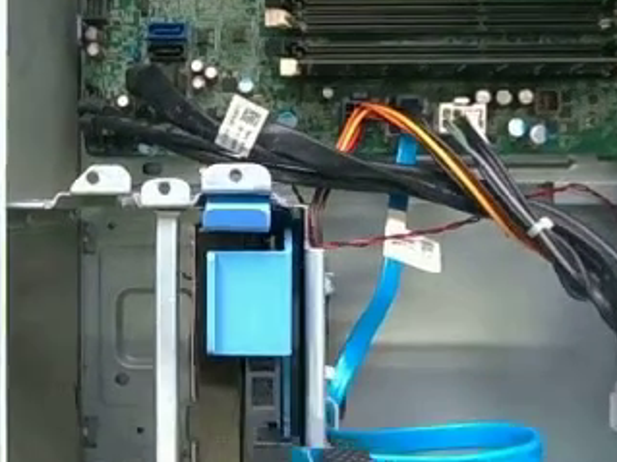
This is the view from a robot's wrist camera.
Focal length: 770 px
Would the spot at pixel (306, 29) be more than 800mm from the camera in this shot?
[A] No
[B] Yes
A
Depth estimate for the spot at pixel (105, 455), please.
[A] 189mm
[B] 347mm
B
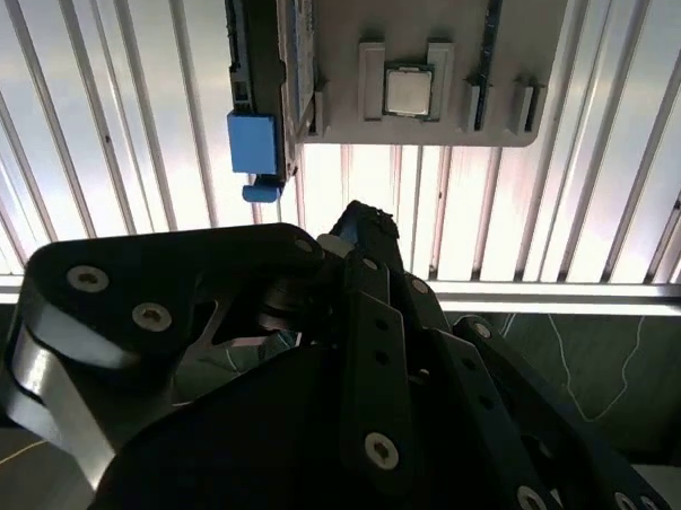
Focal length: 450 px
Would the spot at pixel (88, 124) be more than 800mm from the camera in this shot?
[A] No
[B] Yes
A
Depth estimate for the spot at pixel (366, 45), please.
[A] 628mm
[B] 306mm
B
